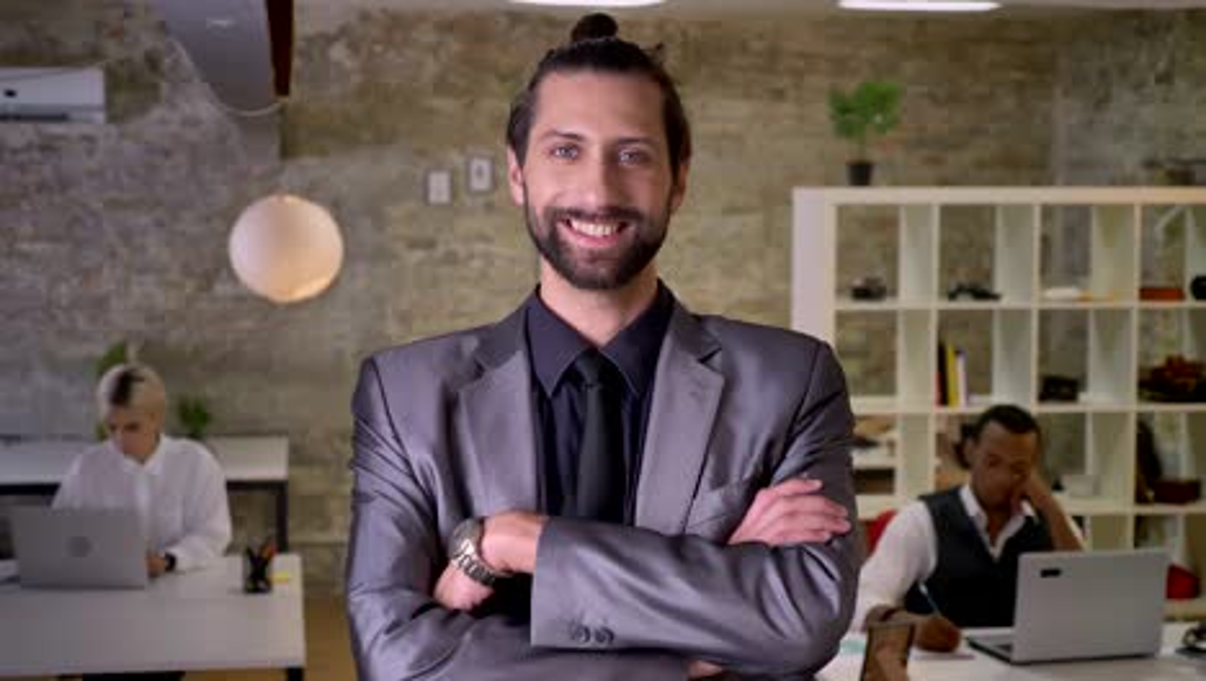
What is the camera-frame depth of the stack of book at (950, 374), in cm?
692.6
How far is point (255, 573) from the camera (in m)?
5.52
